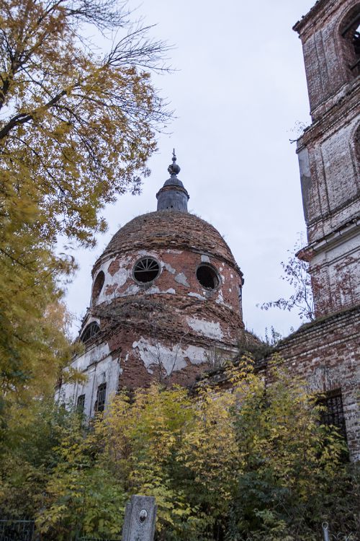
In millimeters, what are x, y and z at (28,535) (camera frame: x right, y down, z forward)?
(-2497, 4359, 7988)

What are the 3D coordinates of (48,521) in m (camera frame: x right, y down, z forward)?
(-2.05, 3.90, 7.56)

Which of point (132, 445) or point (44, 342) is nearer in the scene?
point (44, 342)

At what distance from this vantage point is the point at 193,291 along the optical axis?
16844mm

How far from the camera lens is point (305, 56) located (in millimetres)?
18609

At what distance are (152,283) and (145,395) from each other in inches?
269

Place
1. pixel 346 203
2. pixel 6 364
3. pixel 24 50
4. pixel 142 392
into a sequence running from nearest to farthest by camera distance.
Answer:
pixel 6 364, pixel 24 50, pixel 142 392, pixel 346 203

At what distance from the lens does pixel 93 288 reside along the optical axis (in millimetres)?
18766

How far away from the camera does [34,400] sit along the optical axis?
260 inches

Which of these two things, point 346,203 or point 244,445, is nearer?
point 244,445

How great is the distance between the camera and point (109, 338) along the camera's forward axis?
48.5 feet

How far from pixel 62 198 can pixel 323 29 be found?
15.5 m

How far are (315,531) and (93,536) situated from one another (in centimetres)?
309

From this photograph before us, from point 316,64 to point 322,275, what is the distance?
876 cm

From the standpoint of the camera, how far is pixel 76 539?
7023 mm

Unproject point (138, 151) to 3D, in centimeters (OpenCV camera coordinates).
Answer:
(-68, -196, 797)

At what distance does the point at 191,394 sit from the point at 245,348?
80.8 inches

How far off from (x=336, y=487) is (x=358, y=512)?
0.71 m

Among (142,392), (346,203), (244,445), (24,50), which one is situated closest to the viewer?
(24,50)

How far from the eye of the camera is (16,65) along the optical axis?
646cm

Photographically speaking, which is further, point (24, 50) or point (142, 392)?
point (142, 392)

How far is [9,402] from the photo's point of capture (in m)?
6.27

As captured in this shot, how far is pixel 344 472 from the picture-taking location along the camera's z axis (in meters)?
7.29
